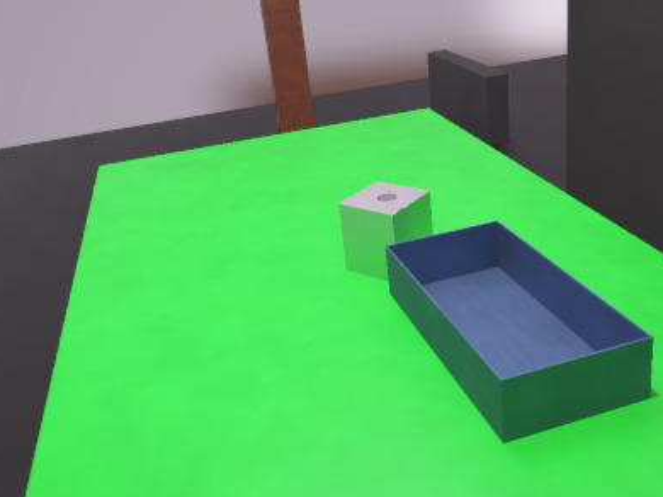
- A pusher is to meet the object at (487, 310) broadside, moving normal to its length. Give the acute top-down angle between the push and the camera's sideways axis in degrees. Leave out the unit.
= 12
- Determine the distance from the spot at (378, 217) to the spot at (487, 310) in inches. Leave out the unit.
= 5.1
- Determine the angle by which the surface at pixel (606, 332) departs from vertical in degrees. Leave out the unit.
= 0
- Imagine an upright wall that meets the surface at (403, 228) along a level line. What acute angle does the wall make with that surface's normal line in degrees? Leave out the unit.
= 90
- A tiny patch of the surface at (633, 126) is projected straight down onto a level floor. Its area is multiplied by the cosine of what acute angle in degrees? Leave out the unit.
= 90
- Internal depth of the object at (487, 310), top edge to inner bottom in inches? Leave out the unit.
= 1.9
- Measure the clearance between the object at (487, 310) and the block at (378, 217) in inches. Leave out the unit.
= 0.5
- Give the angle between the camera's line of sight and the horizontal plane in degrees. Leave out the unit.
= 25
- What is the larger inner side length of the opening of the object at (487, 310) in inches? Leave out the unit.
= 8.4
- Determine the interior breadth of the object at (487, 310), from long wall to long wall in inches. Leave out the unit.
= 4.2
